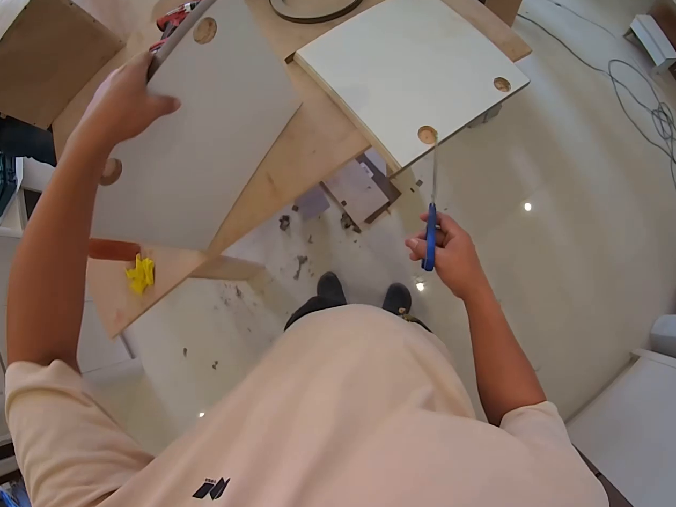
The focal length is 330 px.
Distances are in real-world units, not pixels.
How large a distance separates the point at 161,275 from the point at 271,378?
1.577 feet

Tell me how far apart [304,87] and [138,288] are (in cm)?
56.8

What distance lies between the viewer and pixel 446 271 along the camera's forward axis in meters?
0.438

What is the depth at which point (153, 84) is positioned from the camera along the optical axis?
989 mm

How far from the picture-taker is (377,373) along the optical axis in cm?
30.9

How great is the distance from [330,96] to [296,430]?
1.927 feet

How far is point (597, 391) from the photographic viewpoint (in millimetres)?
1273

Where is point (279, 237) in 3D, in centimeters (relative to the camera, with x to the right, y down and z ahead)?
(-25.1, -7.1, 141.7)

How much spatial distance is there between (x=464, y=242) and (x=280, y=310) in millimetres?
1098

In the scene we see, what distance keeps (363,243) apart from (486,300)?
0.970 metres

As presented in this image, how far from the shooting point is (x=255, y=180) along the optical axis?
2.043ft

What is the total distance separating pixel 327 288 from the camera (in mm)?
1326

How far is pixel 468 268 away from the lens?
422 mm

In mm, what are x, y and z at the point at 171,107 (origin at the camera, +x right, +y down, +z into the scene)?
(-187, -168, 315)

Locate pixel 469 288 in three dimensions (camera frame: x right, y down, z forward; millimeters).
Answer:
(179, 47, 425)

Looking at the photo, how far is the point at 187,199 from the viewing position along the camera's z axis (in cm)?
90.2

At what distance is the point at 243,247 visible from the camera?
1423 millimetres

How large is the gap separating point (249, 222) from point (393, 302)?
828 millimetres
